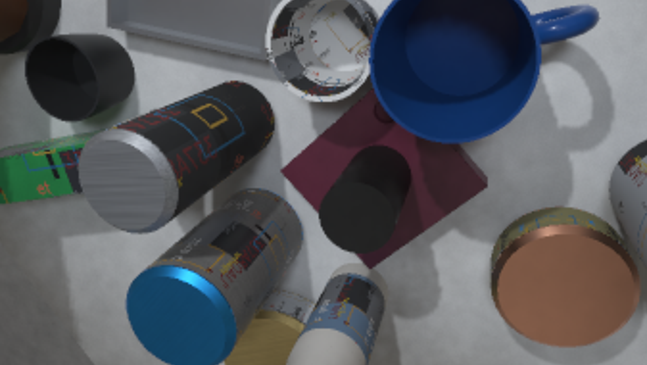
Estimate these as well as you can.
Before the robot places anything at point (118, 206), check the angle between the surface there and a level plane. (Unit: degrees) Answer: approx. 0 degrees
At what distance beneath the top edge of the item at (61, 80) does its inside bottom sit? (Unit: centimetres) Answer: approx. 4.0 centimetres
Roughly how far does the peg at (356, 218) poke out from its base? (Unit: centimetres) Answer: approx. 6.7 centimetres
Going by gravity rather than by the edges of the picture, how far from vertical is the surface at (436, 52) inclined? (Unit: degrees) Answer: approx. 90 degrees
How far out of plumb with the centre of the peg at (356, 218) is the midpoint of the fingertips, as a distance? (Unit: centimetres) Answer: approx. 3.4 centimetres
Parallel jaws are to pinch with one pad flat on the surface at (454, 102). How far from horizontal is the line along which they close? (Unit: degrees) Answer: approx. 4 degrees
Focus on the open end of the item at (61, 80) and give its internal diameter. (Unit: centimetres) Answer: approx. 5.3 centimetres
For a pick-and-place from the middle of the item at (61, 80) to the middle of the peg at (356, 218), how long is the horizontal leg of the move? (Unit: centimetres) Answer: approx. 21.4 centimetres
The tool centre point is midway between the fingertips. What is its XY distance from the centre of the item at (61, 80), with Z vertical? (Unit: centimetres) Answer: approx. 24.3 centimetres
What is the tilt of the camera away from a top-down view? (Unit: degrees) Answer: approx. 26 degrees
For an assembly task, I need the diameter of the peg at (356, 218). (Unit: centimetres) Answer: approx. 4.1 centimetres
